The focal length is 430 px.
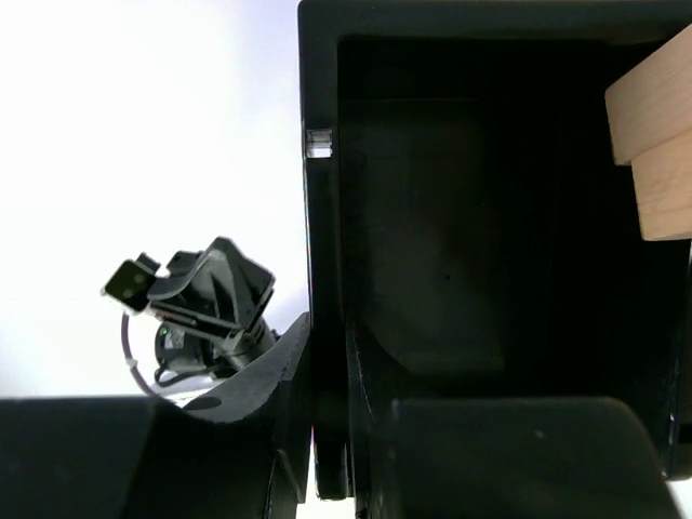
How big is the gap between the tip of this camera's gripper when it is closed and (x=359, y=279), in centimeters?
4.6

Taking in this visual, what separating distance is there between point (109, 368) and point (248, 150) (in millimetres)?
488

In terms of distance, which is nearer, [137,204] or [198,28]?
[198,28]

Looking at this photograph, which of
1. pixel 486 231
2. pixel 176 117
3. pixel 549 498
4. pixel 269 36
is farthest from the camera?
pixel 176 117

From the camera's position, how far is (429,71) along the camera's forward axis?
0.488ft

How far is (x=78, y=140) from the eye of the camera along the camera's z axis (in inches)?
26.28

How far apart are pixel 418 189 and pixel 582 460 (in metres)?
0.16

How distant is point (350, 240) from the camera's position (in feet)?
0.62

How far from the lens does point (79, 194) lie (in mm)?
695

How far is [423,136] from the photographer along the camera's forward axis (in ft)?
0.60

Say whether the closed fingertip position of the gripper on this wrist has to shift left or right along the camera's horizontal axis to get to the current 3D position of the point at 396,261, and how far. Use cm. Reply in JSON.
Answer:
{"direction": "right", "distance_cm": 2.7}

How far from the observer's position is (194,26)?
0.58 metres

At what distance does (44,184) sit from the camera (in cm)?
69.2

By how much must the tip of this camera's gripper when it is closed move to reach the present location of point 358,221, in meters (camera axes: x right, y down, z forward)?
(0.010, -0.037, 0.038)

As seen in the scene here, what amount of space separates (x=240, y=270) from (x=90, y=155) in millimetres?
495

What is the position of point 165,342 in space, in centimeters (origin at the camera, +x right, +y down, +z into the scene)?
(-20.2, 8.8, 47.2)

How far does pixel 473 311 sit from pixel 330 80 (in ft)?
0.42

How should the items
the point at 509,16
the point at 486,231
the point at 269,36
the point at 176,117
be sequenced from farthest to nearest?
the point at 176,117 → the point at 269,36 → the point at 486,231 → the point at 509,16

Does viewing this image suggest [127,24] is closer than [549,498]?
No

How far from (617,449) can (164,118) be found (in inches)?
28.61

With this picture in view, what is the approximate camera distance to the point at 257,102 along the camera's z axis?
632mm

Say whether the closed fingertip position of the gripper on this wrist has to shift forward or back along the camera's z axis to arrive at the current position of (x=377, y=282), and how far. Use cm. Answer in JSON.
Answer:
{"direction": "forward", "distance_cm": 4.6}

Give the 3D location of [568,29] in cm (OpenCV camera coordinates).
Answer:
(6.3, -6.6, 12.0)

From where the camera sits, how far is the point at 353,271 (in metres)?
0.19

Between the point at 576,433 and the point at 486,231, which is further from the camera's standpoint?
the point at 486,231

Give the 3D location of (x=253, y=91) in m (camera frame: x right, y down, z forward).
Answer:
(-0.139, -0.251, 0.625)

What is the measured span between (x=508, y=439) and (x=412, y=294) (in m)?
0.17
